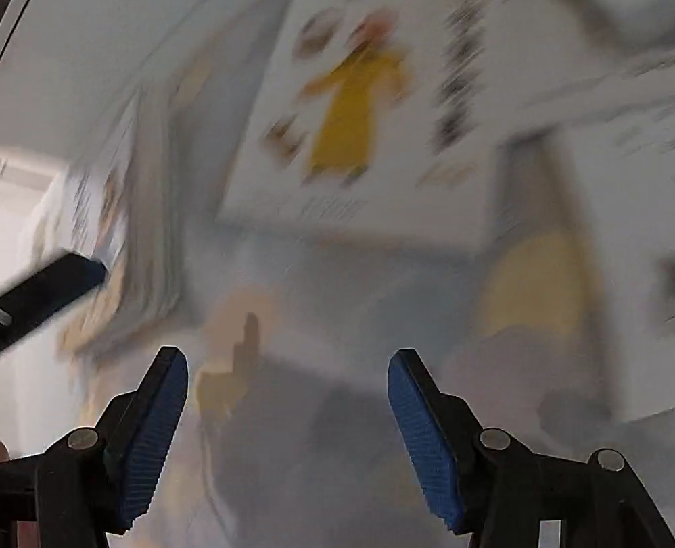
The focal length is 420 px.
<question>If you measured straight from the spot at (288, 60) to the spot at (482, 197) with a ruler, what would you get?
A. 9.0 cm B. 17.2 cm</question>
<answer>B. 17.2 cm</answer>
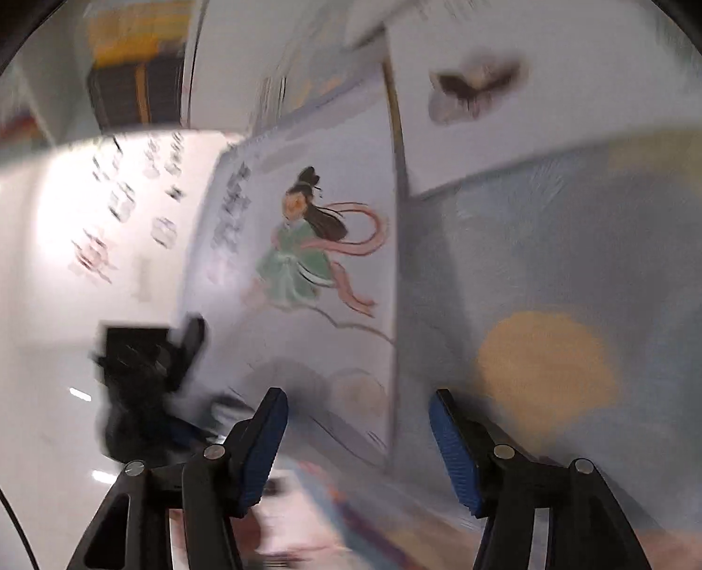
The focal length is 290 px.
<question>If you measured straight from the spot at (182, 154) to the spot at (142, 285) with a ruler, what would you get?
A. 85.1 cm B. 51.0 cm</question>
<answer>A. 85.1 cm</answer>
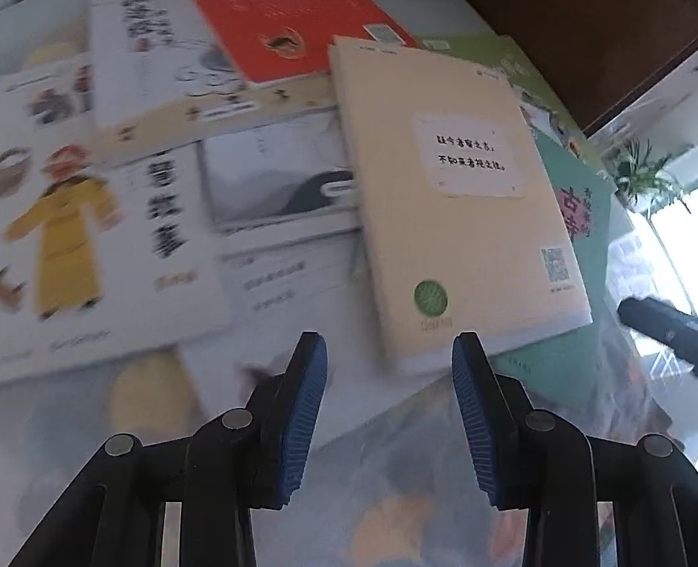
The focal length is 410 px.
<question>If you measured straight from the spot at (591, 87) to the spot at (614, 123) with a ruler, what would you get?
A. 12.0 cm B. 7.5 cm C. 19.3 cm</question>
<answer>B. 7.5 cm</answer>
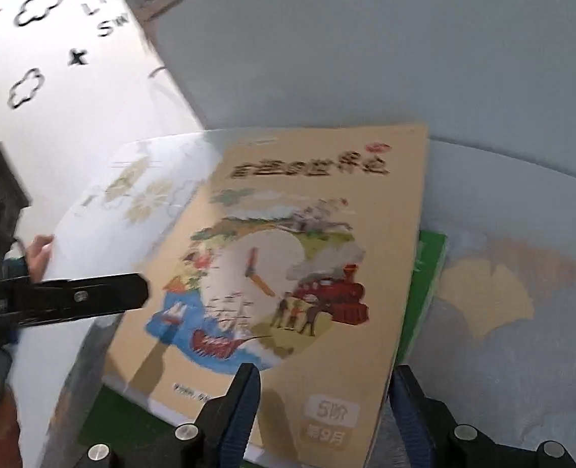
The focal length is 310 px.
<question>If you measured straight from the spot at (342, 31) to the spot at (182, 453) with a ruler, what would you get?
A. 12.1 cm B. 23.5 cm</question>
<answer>B. 23.5 cm</answer>
